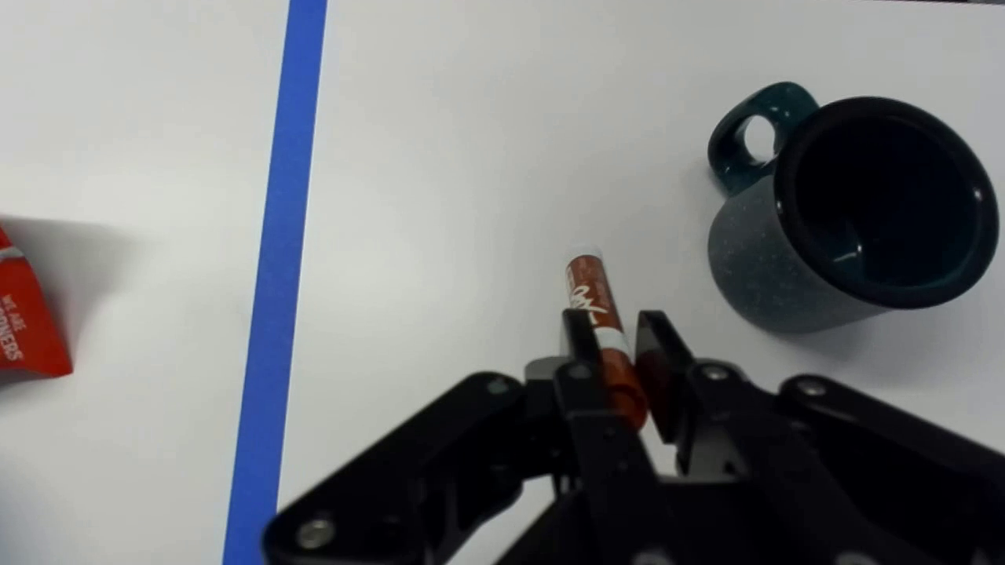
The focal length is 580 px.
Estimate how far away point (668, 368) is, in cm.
13.4
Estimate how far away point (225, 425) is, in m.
0.303
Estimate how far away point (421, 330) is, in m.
0.322
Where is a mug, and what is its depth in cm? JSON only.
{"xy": [853, 236], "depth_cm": 33.7}
